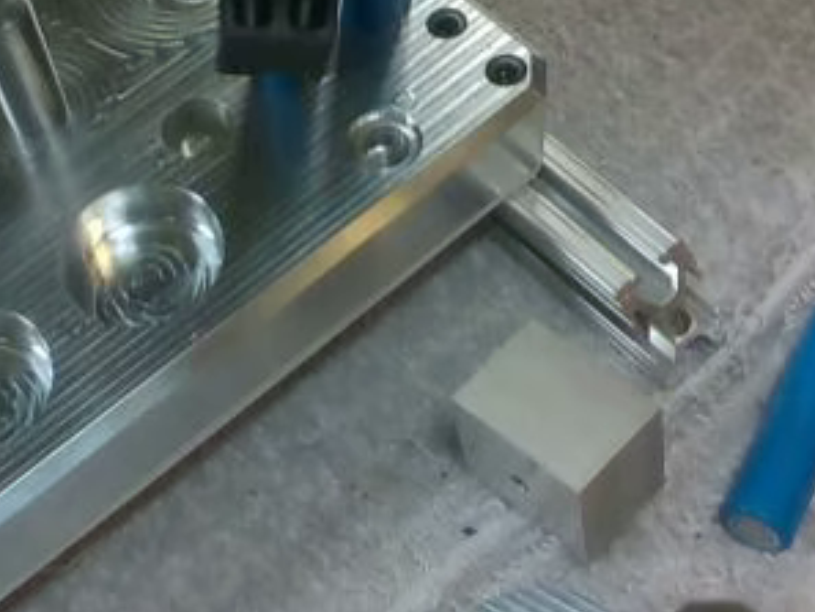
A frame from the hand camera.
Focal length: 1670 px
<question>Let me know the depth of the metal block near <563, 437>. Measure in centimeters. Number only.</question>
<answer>39</answer>
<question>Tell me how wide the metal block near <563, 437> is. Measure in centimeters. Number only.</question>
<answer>5</answer>
